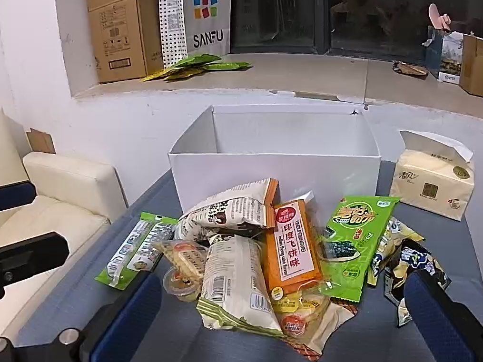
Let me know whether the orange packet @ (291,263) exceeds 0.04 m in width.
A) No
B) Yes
B
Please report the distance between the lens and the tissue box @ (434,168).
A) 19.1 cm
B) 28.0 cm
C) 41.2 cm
C
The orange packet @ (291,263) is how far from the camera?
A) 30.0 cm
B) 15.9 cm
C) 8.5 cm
A
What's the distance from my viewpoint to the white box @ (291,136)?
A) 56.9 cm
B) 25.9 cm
A
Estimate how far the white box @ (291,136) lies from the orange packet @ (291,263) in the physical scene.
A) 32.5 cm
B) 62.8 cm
A
